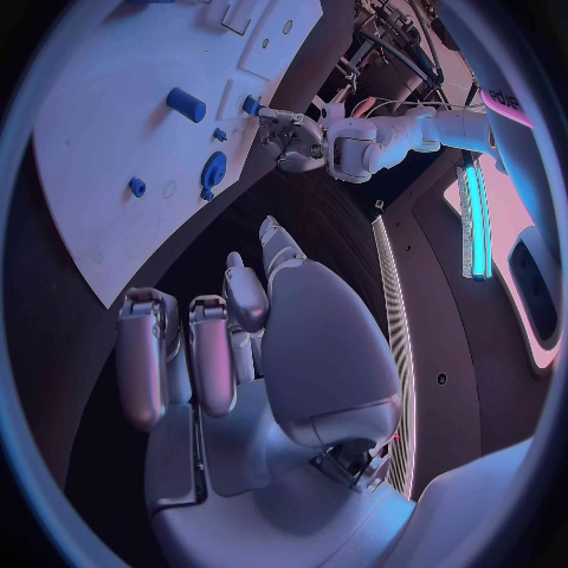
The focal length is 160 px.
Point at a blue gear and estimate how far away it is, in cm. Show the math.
Pixel: (215, 168)
Opposite edges: (201, 197), (223, 152)
Size in pixels = √((223 - 201)² + (197 - 152)²) = 50 px
Actual size ≈ 7.8 cm
Depth = focal length · actual size / size in pixels = 160 · 7.8 / 50 = 25.0 cm
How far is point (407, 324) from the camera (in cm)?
115.8
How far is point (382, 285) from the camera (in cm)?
167.8
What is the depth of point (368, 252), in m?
1.83
